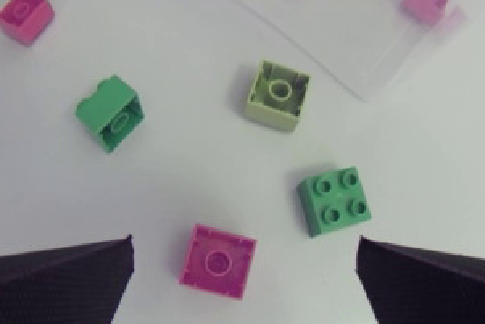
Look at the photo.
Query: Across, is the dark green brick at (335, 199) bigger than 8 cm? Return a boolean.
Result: False
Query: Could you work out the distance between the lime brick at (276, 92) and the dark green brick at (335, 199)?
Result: Roughly 7.1 cm
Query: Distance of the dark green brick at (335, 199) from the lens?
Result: Roughly 19.3 cm
